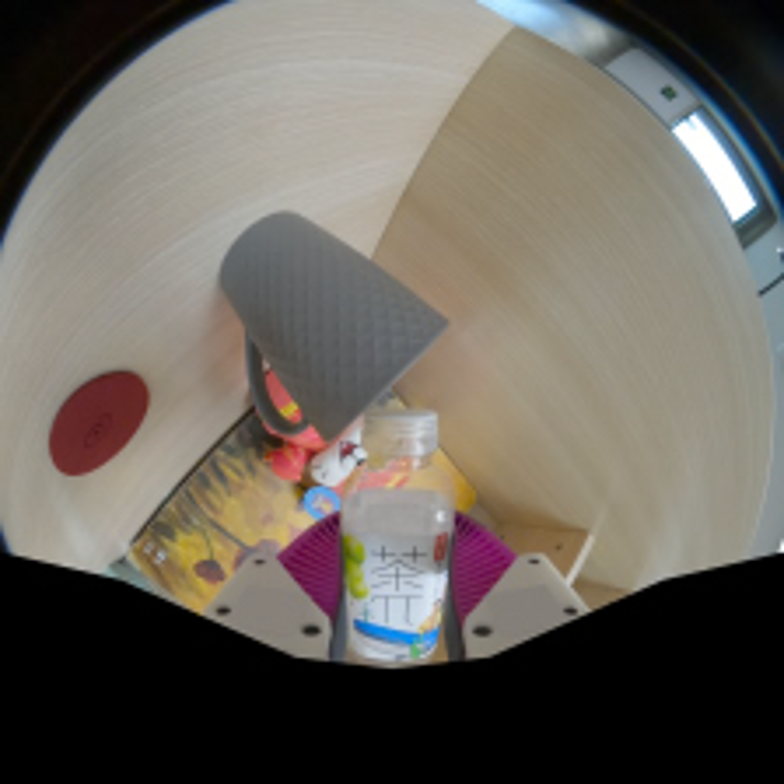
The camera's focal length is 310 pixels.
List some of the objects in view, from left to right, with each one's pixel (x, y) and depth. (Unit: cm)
yellow painted picture: [236, 502], 35.7 cm
gray textured mug: [337, 327], 11.9 cm
red and white figurine: [344, 456], 33.0 cm

